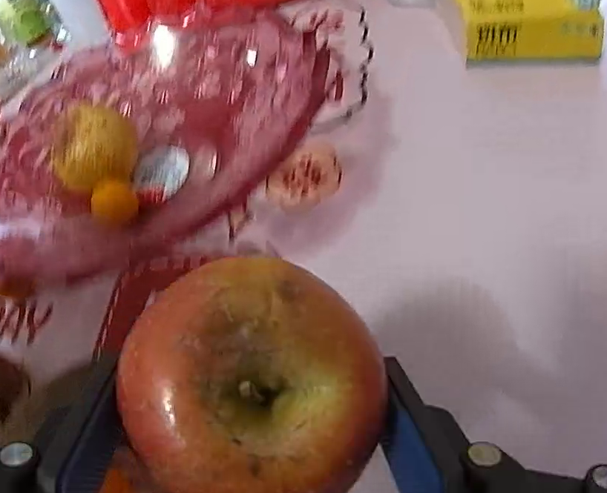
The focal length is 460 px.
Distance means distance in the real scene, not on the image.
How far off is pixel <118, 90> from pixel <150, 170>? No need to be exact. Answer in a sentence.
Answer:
My estimate is 10 centimetres.
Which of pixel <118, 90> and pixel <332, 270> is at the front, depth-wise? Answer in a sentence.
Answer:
The nearer one is pixel <332, 270>.
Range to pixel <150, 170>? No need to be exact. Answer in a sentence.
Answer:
It's roughly 33 centimetres from the lens.
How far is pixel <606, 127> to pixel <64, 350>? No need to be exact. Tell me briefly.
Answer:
Roughly 41 centimetres.
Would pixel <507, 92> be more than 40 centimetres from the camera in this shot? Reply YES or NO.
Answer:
NO
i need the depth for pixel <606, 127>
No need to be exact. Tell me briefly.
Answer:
Depth: 28 centimetres.
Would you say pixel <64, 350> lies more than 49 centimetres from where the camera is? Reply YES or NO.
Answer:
NO
